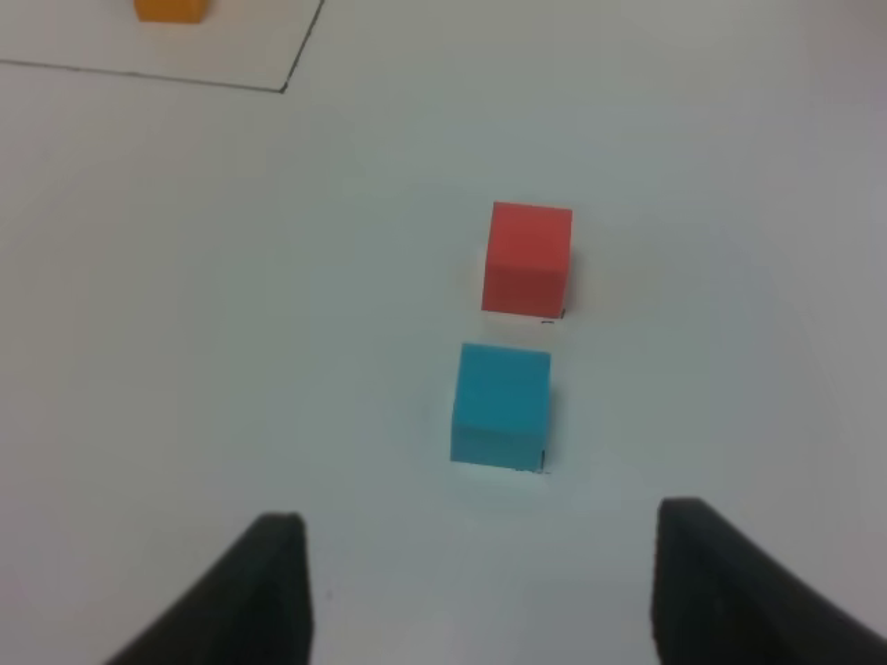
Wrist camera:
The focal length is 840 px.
Operator: Project the fingertip-to-blue cube at column 501, row 405 vector onto the approach axis: how long is it? Answer in inches.
Robot: 9.0
Operator: In which direction and by how much should the end effector translate sideways to align with the red cube at column 528, row 259? Answer in inches. Use signs: + is right.
Robot: +1.8
Operator: The blue cube at column 501, row 405 is to the right of the end effector, true? (Y/N)
Robot: Y
